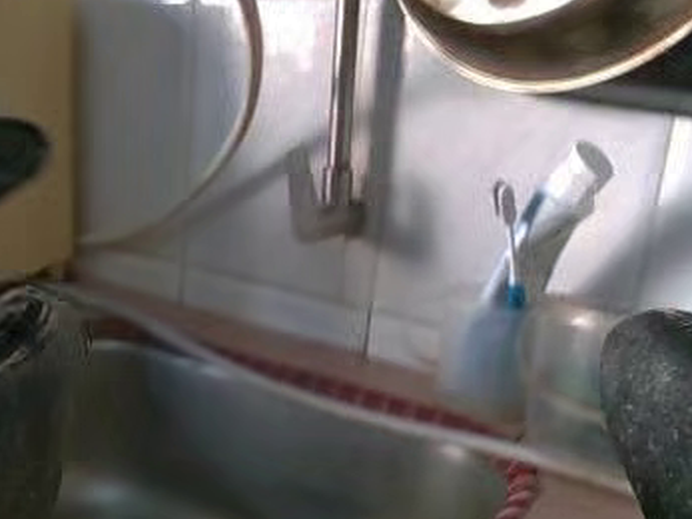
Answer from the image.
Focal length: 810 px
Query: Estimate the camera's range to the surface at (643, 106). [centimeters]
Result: Its depth is about 52.1 centimeters.
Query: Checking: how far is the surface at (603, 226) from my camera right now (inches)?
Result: The depth is 21.5 inches.
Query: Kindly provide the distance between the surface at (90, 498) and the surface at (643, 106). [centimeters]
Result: It's about 50.5 centimeters.
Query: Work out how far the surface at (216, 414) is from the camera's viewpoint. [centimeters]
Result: Around 60.7 centimeters.
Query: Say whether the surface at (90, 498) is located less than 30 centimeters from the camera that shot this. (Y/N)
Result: N.
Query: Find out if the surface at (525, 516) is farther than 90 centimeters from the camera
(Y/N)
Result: N.
